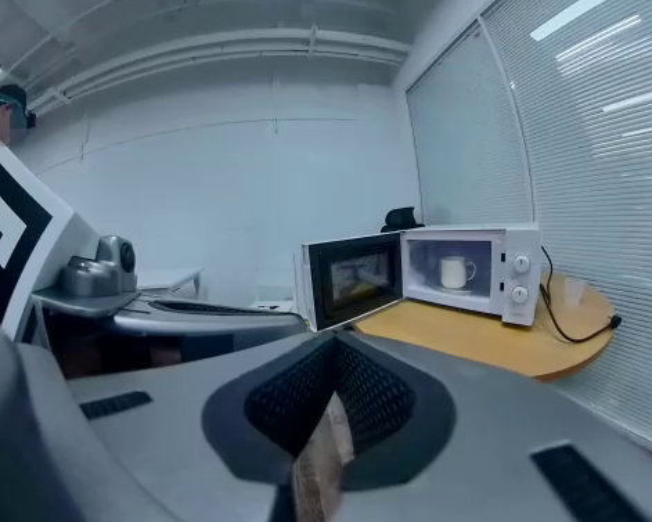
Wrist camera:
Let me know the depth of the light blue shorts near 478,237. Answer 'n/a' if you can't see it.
n/a
